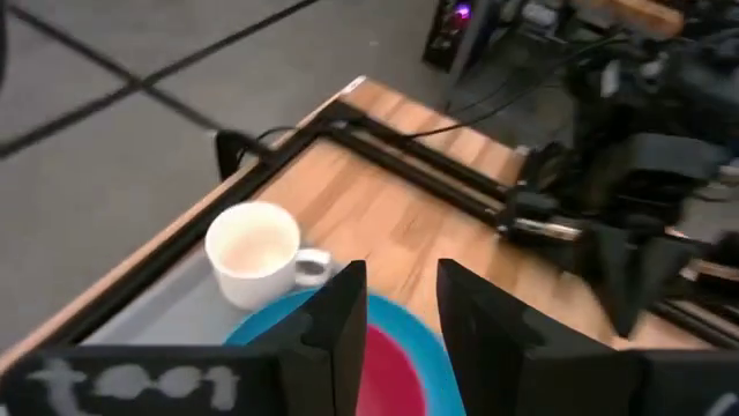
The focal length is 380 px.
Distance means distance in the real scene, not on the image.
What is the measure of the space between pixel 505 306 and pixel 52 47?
8.865 ft

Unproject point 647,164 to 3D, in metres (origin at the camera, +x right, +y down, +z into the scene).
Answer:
(0.199, -0.034, 0.268)

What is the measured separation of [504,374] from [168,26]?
279.6 cm

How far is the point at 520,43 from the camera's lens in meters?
2.614

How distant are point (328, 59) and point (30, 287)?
5.957 ft

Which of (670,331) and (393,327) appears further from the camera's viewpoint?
(670,331)

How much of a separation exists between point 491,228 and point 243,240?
13.53 inches

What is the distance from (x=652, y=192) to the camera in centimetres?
28.1

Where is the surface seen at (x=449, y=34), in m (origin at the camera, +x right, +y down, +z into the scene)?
(0.468, -1.070, 2.244)

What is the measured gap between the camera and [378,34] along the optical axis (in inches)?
101.94

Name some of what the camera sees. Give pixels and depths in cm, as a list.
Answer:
- mug [256, 253]: 34.7 cm

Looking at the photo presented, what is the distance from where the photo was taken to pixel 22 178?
1.461 metres

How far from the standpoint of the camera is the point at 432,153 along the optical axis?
58.5cm

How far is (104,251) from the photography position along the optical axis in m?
1.330

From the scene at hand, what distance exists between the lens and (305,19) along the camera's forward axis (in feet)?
8.446

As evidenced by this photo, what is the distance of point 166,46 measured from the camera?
7.008 feet

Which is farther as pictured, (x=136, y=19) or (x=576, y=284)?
(x=136, y=19)

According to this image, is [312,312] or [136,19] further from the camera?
[136,19]
